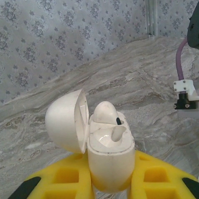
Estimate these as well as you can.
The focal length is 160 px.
How far off is the lid at (67, 120) from whoever took this picture? Roughly is fine. Tell me briefly.
Around 7 cm.

How far off is the spot at (105, 127) from whoever took this picture? Roughly is fine. Tell me briefly.
Around 8 cm.

How far off is the seated earbud at (105, 113) from whoever took this picture? Roughly is fine. Tell me briefly.
Around 9 cm.

How far off is the charging case at (111, 155) from whoever took this picture? Roughly is fine. Tell me briefly.
Around 6 cm.

